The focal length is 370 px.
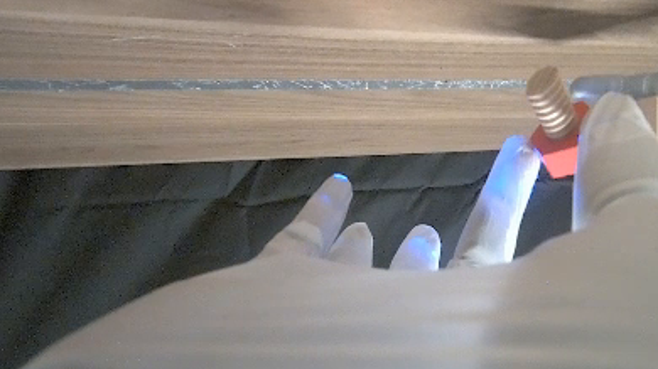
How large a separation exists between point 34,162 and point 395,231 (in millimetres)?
461

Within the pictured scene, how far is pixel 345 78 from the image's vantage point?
33.6 centimetres

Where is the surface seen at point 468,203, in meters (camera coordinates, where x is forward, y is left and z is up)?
(0.608, -0.237, -0.028)

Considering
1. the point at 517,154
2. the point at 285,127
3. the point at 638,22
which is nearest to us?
the point at 517,154

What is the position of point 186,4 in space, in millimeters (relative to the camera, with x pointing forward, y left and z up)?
(244, 73, 88)

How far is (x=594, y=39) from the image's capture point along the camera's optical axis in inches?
10.78

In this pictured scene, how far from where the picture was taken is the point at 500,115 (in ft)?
1.445

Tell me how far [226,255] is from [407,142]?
0.302 meters

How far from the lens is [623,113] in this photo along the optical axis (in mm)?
98

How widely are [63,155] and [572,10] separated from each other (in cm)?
54.9

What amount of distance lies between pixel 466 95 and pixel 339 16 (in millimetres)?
178

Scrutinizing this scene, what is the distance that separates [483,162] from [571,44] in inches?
13.65

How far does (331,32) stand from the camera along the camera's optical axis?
0.881 feet

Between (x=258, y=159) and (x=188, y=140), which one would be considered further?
(x=258, y=159)

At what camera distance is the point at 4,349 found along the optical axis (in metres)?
0.566

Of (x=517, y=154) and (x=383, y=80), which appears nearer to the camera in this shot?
(x=517, y=154)

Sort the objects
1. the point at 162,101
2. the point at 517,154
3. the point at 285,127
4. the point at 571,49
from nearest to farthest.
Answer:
1. the point at 517,154
2. the point at 571,49
3. the point at 162,101
4. the point at 285,127

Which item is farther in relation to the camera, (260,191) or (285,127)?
(260,191)

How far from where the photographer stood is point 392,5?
0.241 m

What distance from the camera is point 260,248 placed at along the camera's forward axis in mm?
586

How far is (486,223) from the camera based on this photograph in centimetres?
12.9

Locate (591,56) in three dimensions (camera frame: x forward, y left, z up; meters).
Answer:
(0.300, -0.225, 0.104)

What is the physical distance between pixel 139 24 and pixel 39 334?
1.599 feet
